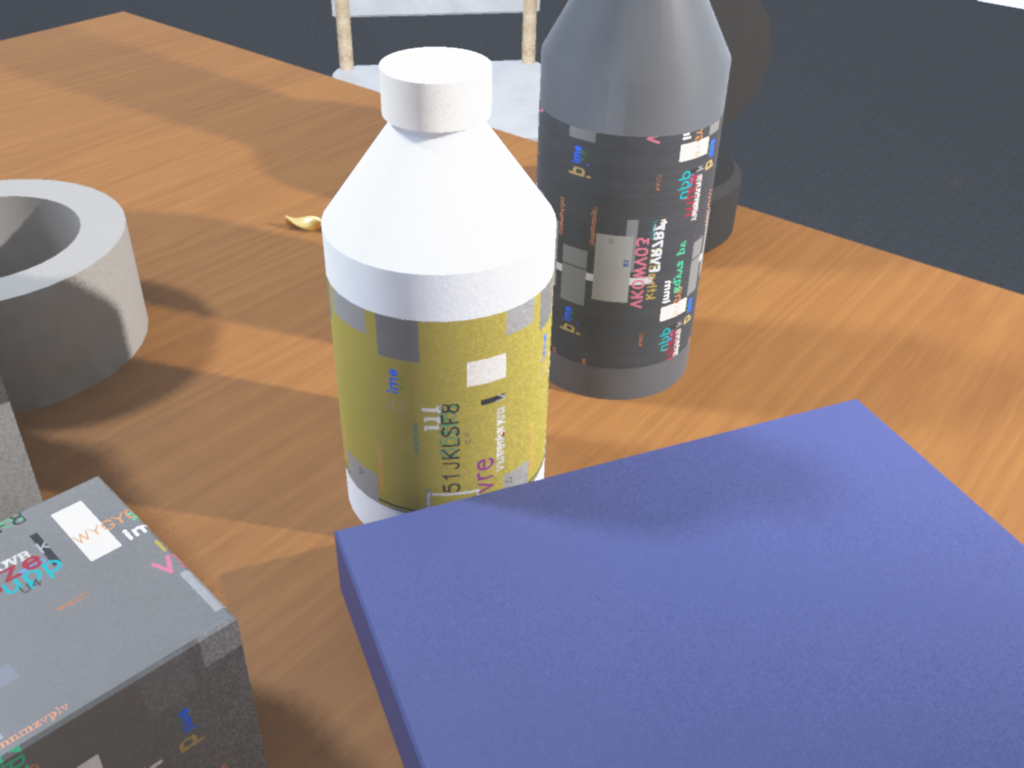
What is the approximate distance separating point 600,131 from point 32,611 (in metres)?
0.222

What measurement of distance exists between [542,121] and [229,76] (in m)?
0.415

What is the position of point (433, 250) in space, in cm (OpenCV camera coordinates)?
(-2.1, -3.5, 26.7)

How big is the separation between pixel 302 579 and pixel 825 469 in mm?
170

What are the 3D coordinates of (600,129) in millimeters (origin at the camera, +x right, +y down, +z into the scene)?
(29, -85, 334)

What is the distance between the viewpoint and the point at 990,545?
0.296 m

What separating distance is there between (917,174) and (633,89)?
2778mm

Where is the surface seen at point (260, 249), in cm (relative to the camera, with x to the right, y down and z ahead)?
(-12.3, -6.6, 49.1)

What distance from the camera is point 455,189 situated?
26.8 centimetres

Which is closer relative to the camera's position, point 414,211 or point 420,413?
point 414,211

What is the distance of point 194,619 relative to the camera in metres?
0.215

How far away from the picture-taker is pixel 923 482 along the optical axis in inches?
12.56

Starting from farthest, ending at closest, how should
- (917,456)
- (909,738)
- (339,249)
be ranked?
(917,456) → (339,249) → (909,738)

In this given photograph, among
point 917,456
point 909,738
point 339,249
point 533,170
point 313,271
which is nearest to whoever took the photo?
point 909,738

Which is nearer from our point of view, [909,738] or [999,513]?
[909,738]

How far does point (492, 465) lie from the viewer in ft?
1.019

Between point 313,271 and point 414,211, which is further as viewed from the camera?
point 313,271

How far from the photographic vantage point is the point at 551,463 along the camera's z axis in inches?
14.31

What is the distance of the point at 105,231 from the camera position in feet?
1.314

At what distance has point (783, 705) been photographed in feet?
0.817

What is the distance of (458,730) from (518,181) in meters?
0.146

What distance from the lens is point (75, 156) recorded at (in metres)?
0.579

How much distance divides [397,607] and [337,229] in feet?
0.345
